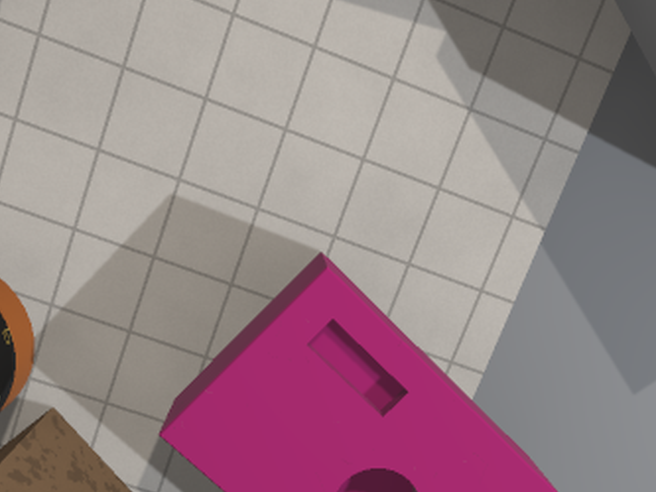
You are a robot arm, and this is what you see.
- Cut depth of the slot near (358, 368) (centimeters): 0.5
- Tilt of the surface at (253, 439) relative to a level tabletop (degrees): 0
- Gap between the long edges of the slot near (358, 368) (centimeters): 0.9
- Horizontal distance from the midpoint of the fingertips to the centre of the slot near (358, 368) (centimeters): 2.7
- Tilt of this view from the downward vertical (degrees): 8
